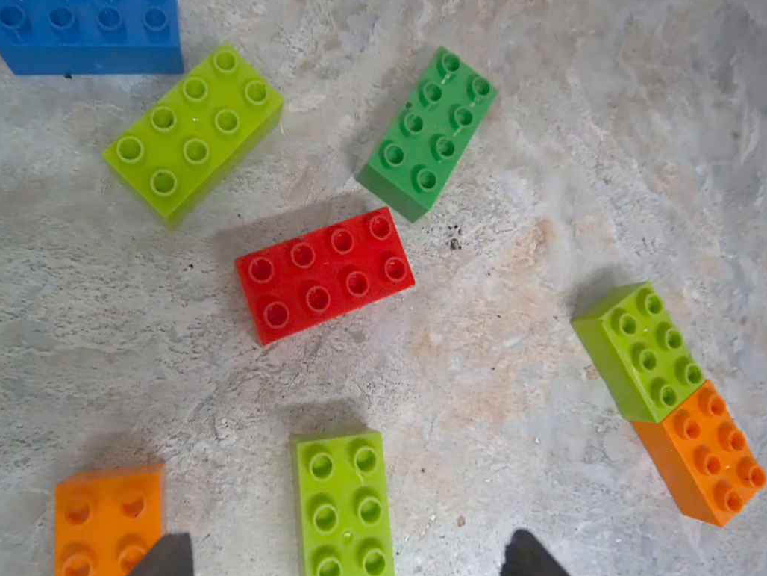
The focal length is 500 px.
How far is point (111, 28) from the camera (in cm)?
17.8
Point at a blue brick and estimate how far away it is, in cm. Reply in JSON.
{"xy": [81, 20], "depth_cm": 18.1}
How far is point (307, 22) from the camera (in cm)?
22.1
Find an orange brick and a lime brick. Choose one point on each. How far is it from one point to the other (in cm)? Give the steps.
Orange brick: pixel (713, 474), depth ≈ 20.1 cm
Lime brick: pixel (211, 119), depth ≈ 18.5 cm
Offset in the image plane ≈ 23.6 cm
Depth offset = 20.1 - 18.5 = 1.6 cm
Straight-line distance = √(offset in the image plane² + depth offset²) = √(23.6² + 1.6²) = 23.7 cm
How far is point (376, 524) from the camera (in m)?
0.170
